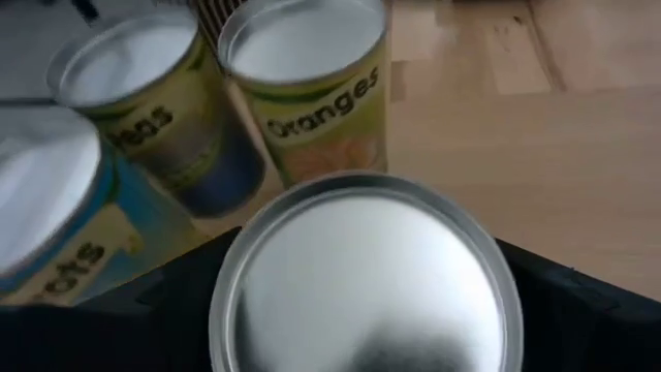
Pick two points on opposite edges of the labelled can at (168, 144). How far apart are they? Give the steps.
Physical size ≈ 10.6 cm
Edge pixels: (106, 22), (205, 216)
Size in pixels = √((205 - 106)² + (216 - 22)²) = 218 px
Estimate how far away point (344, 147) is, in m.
0.144
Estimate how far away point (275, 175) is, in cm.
21.7
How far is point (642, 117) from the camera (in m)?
0.200
